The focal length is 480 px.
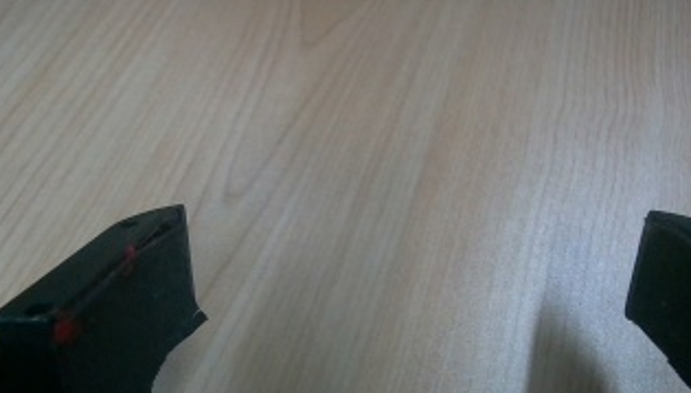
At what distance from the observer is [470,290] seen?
0.372ft

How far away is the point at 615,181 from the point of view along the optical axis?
125 millimetres

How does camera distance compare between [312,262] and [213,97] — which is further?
[213,97]

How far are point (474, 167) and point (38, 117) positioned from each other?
0.435 ft

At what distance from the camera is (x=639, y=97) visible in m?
0.137

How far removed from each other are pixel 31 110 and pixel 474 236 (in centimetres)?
13.9

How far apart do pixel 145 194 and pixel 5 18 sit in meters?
0.098

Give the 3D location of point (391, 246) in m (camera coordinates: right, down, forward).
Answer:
(0.012, 0.013, 0.121)

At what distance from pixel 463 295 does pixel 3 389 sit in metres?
0.089

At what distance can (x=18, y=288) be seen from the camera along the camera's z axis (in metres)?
0.123

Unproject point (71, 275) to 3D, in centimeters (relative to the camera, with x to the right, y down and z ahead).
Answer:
(-3.9, 1.1, 6.8)

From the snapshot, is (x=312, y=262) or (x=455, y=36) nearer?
(x=312, y=262)

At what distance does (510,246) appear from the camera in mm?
118

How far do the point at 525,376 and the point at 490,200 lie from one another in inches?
1.76

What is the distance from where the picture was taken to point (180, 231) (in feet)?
0.287

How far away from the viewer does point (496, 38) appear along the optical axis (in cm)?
15.3

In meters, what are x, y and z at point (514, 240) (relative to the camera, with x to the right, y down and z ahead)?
(0.043, 0.011, 0.119)

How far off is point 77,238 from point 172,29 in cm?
7.8

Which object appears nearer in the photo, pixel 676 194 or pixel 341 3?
pixel 676 194

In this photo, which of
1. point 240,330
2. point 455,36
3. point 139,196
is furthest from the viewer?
point 455,36

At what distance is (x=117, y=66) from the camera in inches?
6.25

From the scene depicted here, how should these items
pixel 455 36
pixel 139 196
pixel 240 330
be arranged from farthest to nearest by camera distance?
pixel 455 36, pixel 139 196, pixel 240 330

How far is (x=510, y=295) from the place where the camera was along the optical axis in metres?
0.112
